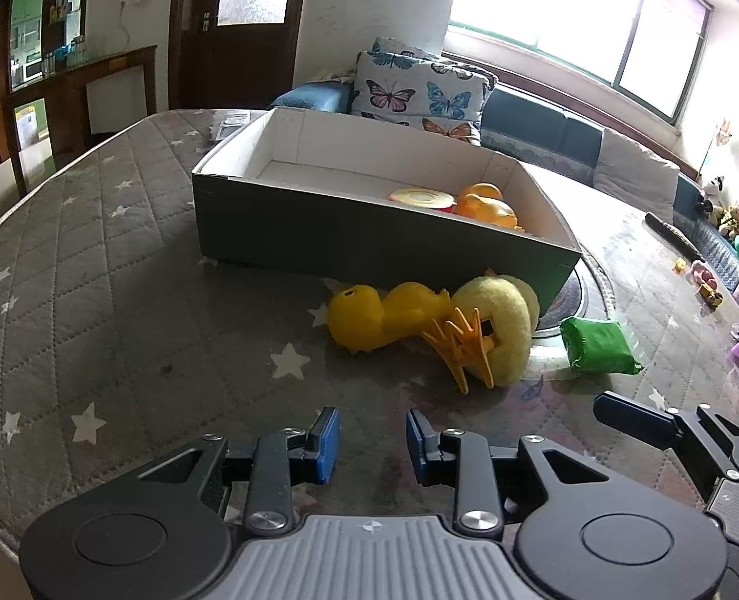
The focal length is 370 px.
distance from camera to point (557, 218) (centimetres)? About 27 cm
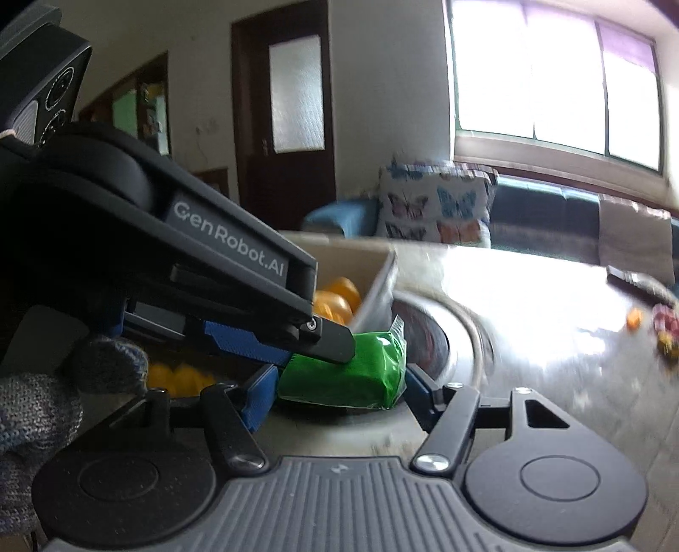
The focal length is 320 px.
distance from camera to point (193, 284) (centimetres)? About 7 cm
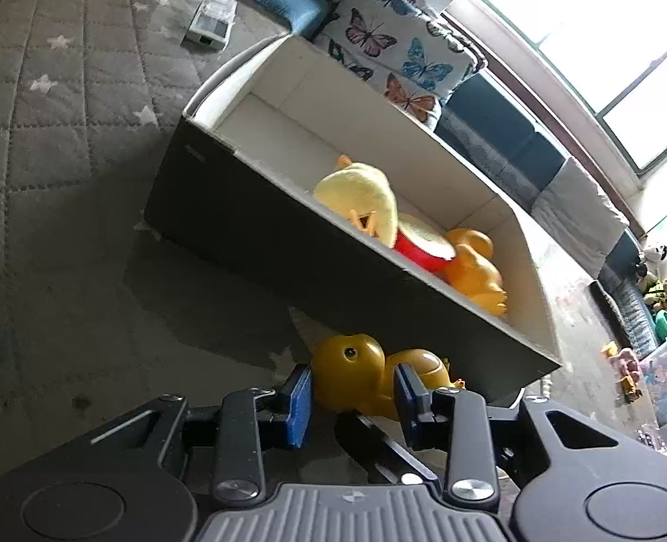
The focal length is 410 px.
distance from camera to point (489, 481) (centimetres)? About 6 cm
